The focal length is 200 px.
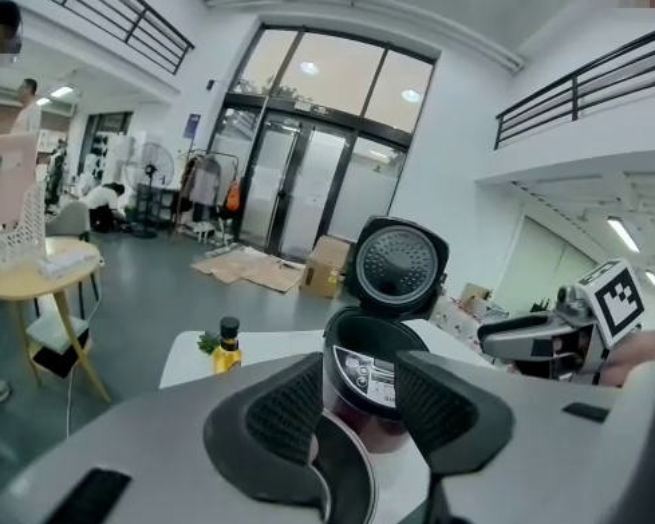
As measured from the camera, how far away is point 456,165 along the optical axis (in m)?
2.58

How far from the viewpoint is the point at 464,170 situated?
257.6cm

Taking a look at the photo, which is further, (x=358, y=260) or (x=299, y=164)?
(x=299, y=164)

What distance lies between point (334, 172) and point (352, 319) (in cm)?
305.6

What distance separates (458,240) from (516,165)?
4.773 ft

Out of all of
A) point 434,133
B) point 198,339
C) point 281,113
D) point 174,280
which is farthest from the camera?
point 281,113

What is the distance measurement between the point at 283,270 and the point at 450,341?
2635mm

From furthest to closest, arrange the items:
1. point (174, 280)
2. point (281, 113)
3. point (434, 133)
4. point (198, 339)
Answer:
1. point (281, 113)
2. point (434, 133)
3. point (174, 280)
4. point (198, 339)

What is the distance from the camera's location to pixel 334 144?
9.908ft

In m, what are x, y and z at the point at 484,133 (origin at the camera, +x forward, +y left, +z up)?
(2.343, -2.503, 2.130)

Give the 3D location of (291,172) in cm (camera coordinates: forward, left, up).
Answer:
(320.0, 62.7, 148.4)

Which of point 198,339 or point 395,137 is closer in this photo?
point 198,339

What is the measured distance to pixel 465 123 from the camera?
238.0cm

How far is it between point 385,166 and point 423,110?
114.0 cm

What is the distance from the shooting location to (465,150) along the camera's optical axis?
8.175ft

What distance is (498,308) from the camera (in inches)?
100.64

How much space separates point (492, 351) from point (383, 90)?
13.068 feet

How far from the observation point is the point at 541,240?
2629mm

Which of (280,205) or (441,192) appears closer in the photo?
(441,192)

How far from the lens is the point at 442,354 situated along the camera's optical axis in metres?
0.75

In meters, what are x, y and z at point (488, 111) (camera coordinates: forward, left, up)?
(2.226, -2.606, 2.541)

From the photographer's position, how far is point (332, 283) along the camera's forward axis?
8.742ft

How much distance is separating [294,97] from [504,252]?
4617 millimetres
